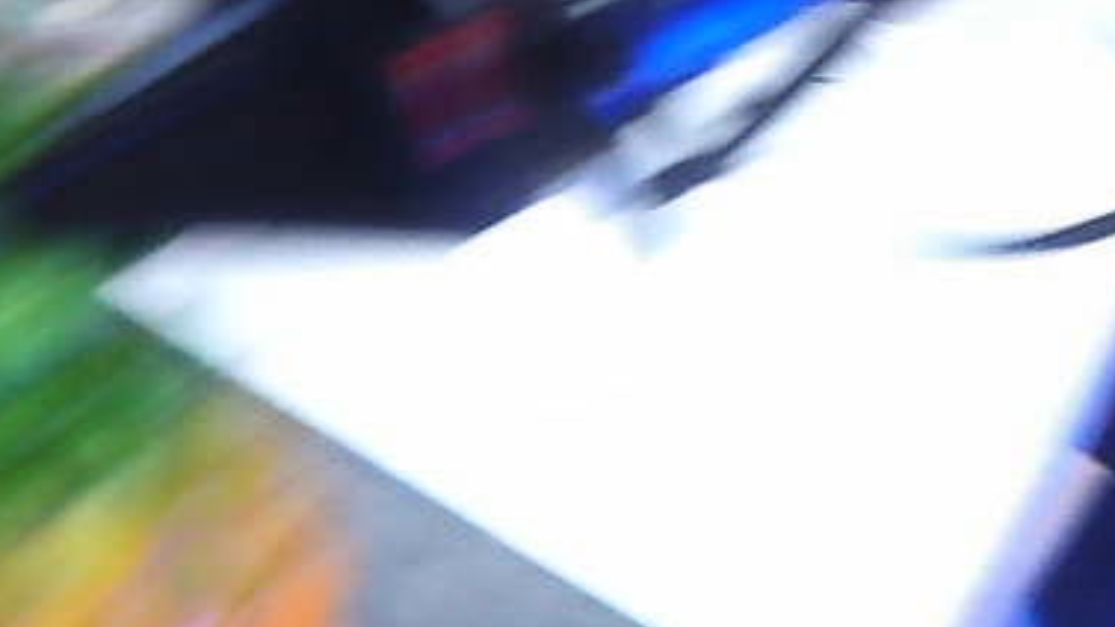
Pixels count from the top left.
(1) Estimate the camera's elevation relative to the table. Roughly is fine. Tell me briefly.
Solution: It's 16 inches up.
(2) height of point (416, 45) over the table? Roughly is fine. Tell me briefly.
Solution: Its height is 10 inches.
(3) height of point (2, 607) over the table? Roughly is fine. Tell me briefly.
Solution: It's 6 inches up.
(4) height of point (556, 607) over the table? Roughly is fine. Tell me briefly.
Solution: Its height is 1 inch.
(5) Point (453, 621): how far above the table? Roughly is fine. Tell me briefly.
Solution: It's 1 inch up.
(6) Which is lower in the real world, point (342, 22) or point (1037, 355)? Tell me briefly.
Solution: It's point (1037, 355).
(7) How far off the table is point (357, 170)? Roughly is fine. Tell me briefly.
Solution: It's 9 inches up.
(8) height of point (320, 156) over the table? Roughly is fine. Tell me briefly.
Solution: It's 9 inches up.
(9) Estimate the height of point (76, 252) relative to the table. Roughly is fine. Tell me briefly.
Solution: It's 8 inches up.
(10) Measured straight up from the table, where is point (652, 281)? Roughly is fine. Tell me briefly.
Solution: It's 0 inches up.
